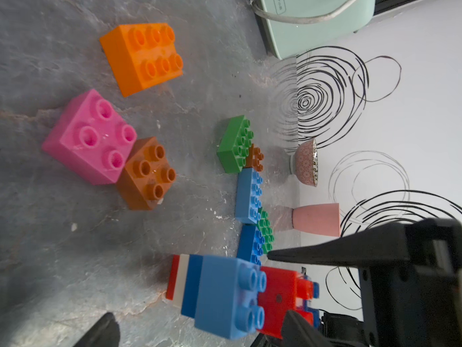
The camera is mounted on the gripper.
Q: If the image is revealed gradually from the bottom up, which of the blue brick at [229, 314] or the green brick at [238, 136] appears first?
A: the blue brick
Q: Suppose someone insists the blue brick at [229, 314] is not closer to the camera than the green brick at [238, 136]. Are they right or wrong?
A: wrong
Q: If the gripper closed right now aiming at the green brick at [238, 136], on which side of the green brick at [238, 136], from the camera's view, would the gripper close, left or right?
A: left
